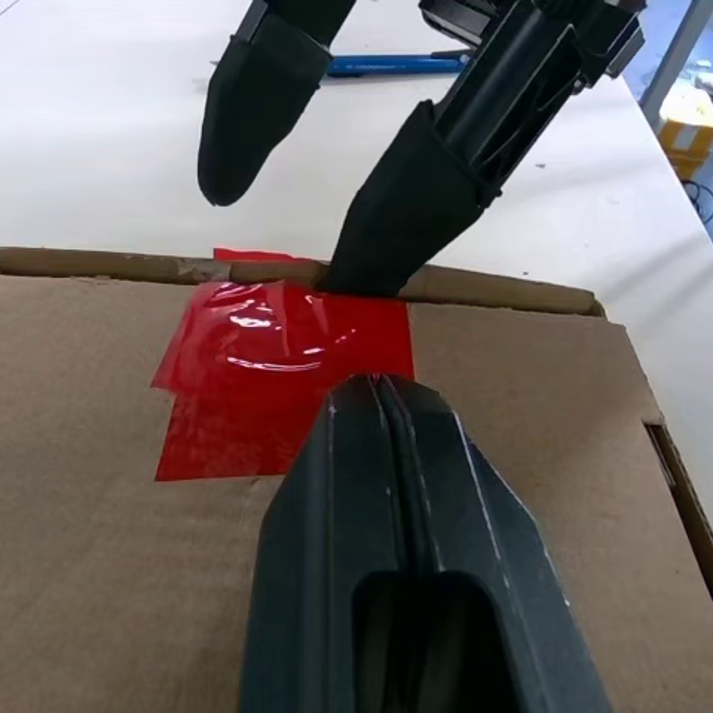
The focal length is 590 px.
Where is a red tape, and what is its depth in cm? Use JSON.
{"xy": [282, 378], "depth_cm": 10.9}
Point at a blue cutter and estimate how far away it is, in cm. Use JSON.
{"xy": [398, 63], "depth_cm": 33.8}
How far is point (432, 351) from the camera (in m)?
0.115
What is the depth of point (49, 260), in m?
0.132
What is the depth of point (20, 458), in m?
0.095
